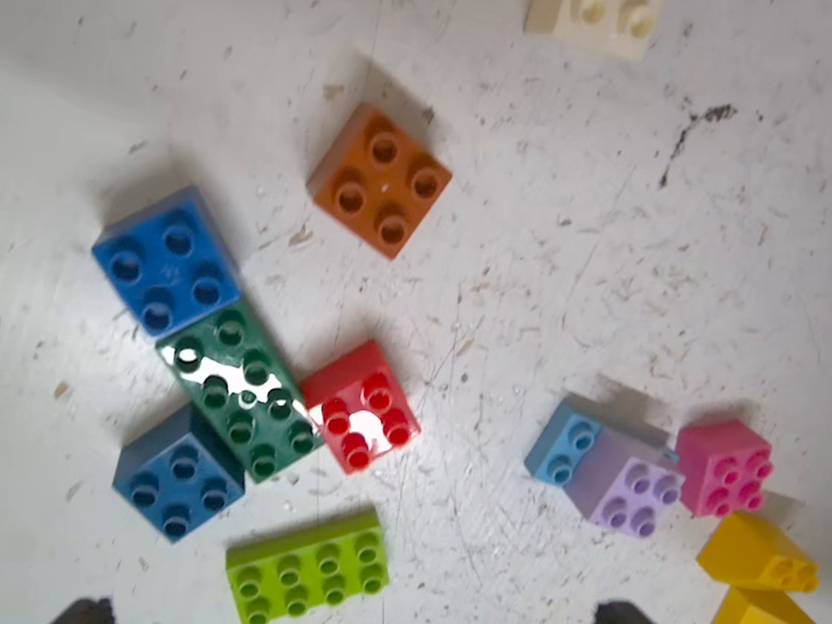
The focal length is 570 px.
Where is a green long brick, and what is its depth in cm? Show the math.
Location: (314, 567)
Edges: (232, 592), (384, 549)
Span in pixels = √((384 − 232)² + (592 − 549)²) = 158 px
Actual span ≈ 6.2 cm
Distance from the camera = focal length × actual span / span in pixels = 570 × 6.2 / 158 = 22.4 cm
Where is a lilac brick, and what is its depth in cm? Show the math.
Location: (622, 488)
Edges: (601, 526), (649, 446)
Span in pixels = √((649 − 601)² + (526 − 446)²) = 93 px
Actual span ≈ 3.5 cm
Distance from the camera = focal length × actual span / span in pixels = 570 × 3.5 / 93 = 21.5 cm
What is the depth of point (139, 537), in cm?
21.9
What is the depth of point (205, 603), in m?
0.24
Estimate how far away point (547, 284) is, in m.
0.21
